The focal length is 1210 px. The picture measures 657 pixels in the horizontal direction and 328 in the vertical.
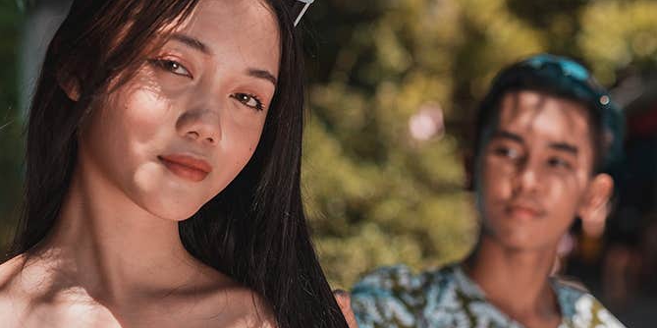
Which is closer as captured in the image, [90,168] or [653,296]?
[90,168]

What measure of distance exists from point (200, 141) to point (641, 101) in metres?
12.7

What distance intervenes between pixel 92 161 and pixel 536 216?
46.0 inches

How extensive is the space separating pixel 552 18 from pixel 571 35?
459mm

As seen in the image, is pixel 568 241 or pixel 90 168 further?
pixel 568 241

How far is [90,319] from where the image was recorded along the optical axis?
1499 millimetres

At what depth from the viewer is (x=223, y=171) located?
1.52m

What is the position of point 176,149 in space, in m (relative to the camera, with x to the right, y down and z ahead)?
(-0.19, -0.02, 1.48)

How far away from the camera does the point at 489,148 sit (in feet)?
8.21

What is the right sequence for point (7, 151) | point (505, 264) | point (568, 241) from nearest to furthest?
point (505, 264) < point (7, 151) < point (568, 241)

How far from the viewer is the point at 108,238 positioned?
1.56 meters

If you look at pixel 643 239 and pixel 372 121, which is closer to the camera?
pixel 372 121

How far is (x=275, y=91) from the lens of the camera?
1.64 metres

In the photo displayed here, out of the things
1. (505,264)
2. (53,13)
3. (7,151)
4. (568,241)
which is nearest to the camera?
(505,264)

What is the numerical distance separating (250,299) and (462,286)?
95 centimetres

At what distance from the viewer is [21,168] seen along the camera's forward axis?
203cm

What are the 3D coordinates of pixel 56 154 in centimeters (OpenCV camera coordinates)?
(-36, -1, 157)

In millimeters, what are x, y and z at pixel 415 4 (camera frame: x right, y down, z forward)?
(906, -1662, 12760)

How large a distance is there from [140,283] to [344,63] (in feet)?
36.5

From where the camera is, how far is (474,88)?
45.7 ft

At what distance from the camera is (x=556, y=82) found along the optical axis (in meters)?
2.49

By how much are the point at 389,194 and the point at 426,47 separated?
5.21 m

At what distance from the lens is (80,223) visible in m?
1.57
